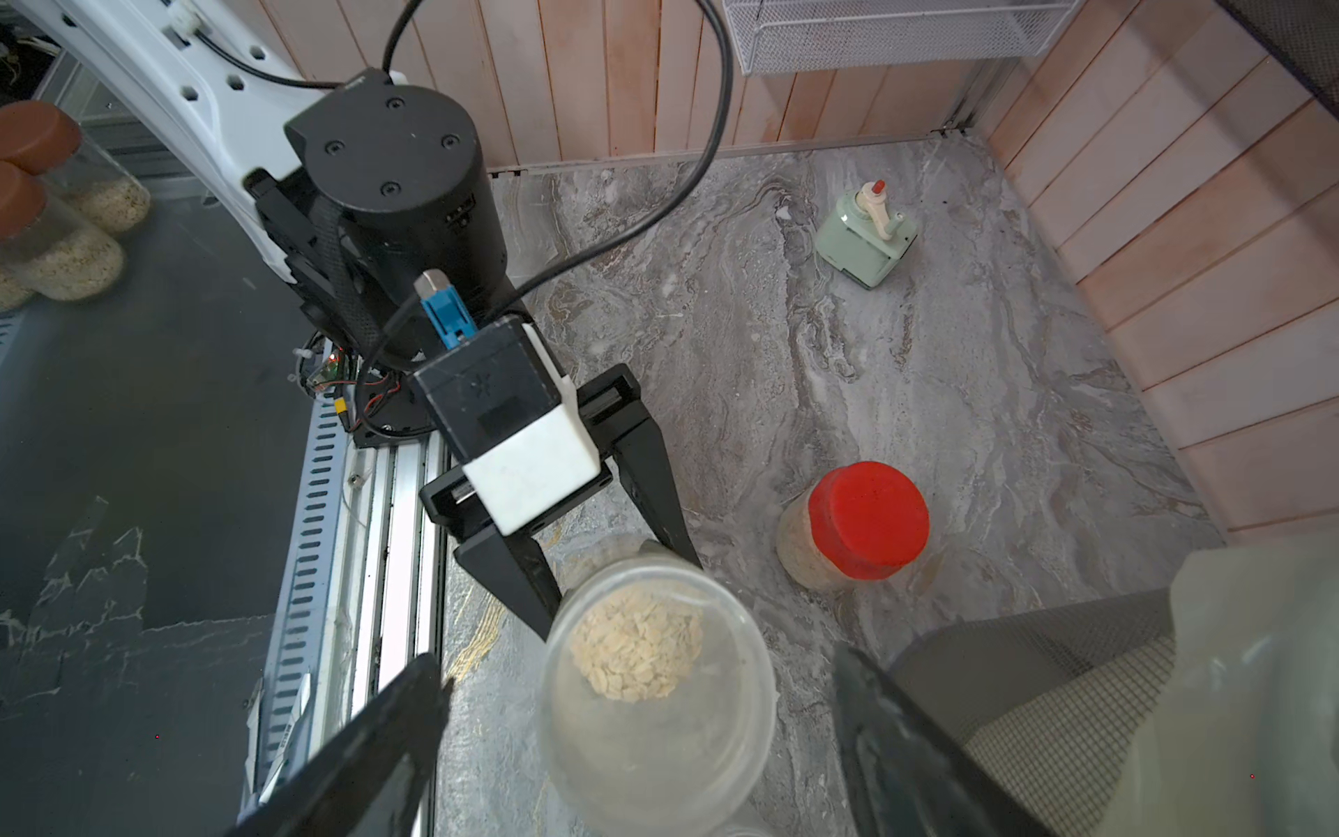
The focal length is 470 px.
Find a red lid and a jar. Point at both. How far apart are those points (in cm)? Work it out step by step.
Red lid: pixel (867, 507), depth ≈ 30.2 cm
Jar: pixel (91, 169), depth ≈ 51.0 cm
Gap in the image plane ≈ 80.9 cm
Depth gap = 51.0 - 30.2 = 20.8 cm
Distance = √(gap in the image plane² + depth gap²) = √(80.9² + 20.8²) = 83.5 cm
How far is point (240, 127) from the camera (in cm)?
19.9
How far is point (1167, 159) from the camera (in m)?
0.46
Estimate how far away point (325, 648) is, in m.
0.38
